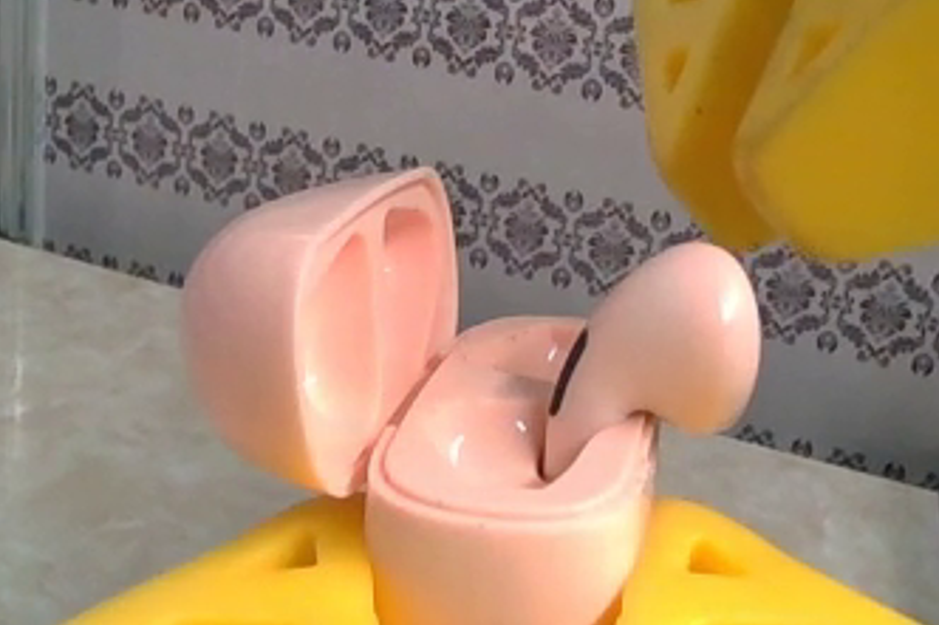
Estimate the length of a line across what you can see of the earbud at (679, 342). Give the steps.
Actual size: about 1.6 cm
Edges: (562, 377), (760, 319)
Apparent size = sqrt((760 - 562)^2 + (377 - 319)^2) = 206 px
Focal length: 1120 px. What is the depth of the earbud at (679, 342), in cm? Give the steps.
Distance from the camera = focal length * actual size / apparent size = 1120 * 1.6 / 206 = 8.7 cm
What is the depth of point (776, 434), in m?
0.74
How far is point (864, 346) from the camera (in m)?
0.71
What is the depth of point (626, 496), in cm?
7.6
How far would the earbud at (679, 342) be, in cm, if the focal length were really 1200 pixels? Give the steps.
Distance from the camera = focal length * actual size / apparent size = 1200 * 1.6 / 206 = 9.3 cm
